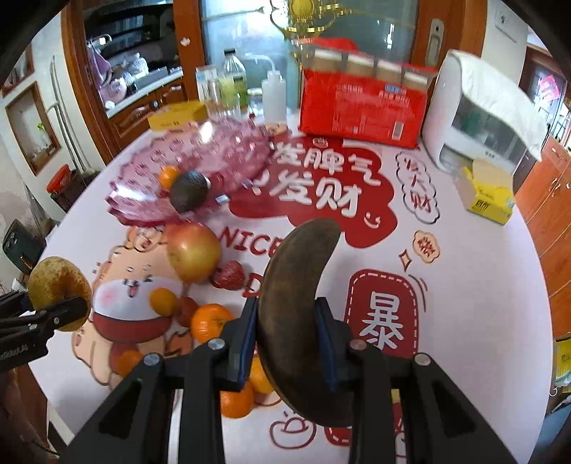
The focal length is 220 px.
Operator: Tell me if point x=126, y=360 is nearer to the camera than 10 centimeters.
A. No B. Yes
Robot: A. No
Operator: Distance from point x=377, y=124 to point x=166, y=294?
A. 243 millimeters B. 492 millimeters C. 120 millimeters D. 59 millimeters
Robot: B. 492 millimeters
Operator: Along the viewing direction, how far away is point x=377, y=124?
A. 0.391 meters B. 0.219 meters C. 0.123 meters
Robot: A. 0.391 meters
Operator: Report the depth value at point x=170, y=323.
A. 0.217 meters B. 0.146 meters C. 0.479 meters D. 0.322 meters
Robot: A. 0.217 meters
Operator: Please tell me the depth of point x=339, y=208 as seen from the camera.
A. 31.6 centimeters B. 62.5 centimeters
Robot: A. 31.6 centimeters
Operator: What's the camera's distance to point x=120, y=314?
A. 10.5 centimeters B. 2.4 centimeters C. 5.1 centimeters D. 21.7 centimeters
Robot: D. 21.7 centimeters
